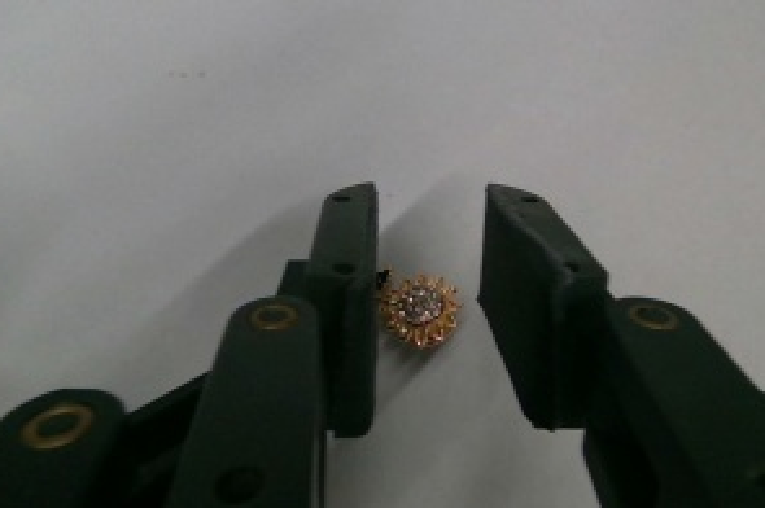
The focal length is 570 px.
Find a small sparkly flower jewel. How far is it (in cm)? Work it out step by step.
Pixel: (421, 307)
Edge pixels: (411, 342), (421, 275)
Apparent span = sqrt((421 - 411)**2 + (342 - 275)**2) = 68 px
Actual span ~ 1.4 cm
Distance from the camera = focal length * actual span / apparent span = 570 * 1.4 / 68 = 11.7 cm
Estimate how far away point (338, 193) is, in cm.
10.1
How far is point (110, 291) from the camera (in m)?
0.106
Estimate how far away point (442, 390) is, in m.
0.112
